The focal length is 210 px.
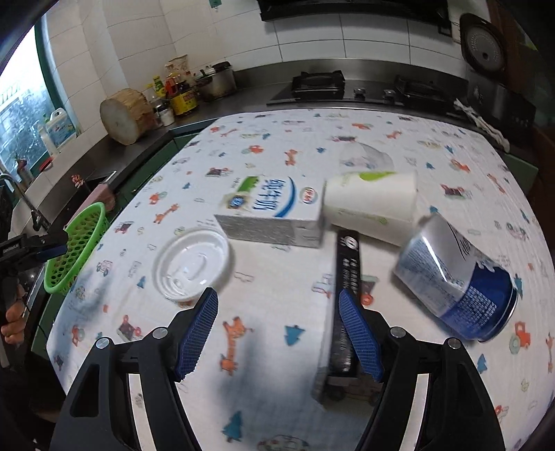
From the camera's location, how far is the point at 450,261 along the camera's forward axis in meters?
0.11

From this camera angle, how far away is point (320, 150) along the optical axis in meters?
0.33

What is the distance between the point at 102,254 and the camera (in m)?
0.29

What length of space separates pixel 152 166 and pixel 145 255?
2.106 ft

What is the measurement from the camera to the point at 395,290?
0.16 metres

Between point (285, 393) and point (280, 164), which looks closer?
point (285, 393)

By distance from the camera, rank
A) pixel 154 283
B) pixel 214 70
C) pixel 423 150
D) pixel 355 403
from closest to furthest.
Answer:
pixel 355 403
pixel 154 283
pixel 423 150
pixel 214 70

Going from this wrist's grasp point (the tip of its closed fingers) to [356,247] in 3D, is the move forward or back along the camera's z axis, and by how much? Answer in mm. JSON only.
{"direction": "forward", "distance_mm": 21}

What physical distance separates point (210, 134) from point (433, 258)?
1.845 feet

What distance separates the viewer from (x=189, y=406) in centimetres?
13.0

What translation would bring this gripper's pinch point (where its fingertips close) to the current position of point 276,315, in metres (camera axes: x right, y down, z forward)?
(-0.001, 0.032, 0.046)

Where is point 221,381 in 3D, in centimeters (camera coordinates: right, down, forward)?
(-4.6, 12.1, 14.4)

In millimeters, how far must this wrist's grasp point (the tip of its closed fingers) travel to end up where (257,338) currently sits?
64

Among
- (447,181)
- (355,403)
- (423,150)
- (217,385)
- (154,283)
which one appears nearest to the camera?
(355,403)

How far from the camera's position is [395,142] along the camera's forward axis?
0.32 metres

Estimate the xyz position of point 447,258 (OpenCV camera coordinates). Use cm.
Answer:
(11.9, 1.6, 11.3)

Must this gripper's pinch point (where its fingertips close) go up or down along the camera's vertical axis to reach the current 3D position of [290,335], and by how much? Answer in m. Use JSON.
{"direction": "down", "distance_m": 0.045}

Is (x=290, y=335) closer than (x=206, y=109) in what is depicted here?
Yes

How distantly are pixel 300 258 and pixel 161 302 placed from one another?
0.526 ft

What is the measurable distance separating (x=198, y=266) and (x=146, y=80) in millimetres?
1185

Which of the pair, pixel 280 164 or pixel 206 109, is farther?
pixel 206 109

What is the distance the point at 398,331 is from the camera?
7.1 cm

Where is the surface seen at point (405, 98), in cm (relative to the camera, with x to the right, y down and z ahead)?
(47.0, -50.4, 55.1)

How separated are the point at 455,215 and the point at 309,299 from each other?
0.21 meters

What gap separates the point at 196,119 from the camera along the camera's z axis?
0.74 metres

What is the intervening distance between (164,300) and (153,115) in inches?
35.48

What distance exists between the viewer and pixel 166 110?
0.77m
